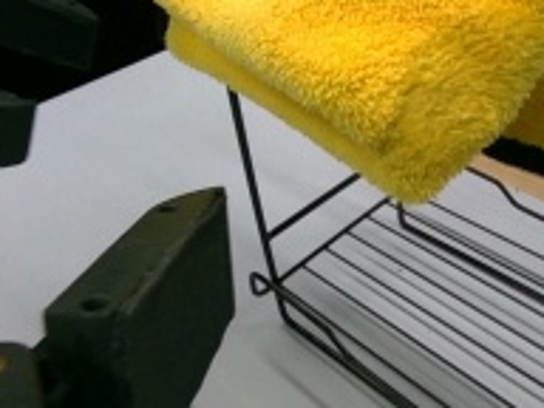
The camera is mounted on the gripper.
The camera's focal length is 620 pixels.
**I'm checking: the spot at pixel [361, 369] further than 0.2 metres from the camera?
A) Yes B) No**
A

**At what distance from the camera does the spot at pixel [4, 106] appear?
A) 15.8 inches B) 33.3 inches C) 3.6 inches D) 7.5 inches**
D

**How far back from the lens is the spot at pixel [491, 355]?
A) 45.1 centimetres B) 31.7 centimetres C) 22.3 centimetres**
B

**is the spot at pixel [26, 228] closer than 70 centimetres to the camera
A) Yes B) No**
A

